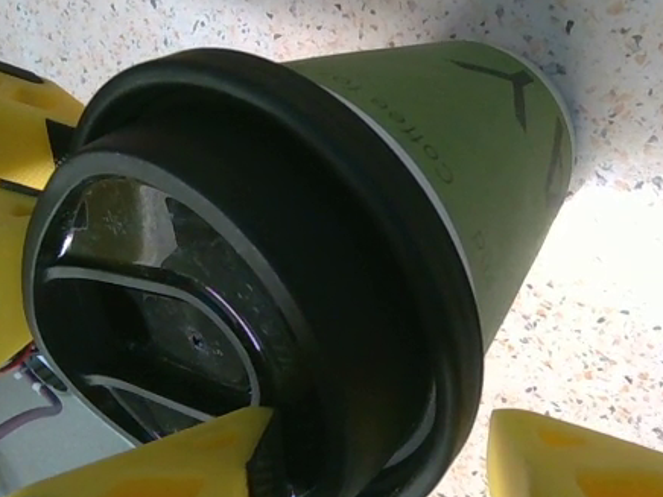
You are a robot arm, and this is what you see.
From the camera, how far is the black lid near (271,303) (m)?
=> ~0.081 metres
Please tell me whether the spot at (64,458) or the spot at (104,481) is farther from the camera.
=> the spot at (64,458)
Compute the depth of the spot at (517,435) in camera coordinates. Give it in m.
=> ~0.077 metres
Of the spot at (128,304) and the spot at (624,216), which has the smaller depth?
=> the spot at (128,304)
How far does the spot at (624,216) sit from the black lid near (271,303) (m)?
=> ~0.126 metres
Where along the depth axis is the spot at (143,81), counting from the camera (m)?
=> ~0.094 metres
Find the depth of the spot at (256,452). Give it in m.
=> ~0.077 metres
